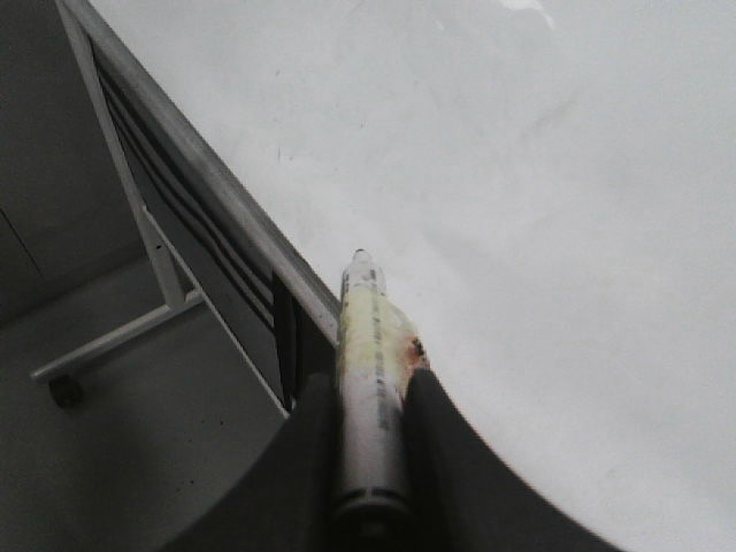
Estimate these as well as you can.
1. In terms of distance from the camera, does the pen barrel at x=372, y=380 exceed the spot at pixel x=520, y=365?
no
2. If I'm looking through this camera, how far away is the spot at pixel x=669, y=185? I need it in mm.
207 millimeters
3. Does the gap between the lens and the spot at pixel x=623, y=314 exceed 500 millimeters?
no
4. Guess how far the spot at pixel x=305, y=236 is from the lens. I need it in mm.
323 millimeters
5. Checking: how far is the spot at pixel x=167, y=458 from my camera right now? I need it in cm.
112.8 centimeters
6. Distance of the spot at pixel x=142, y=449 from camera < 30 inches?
no
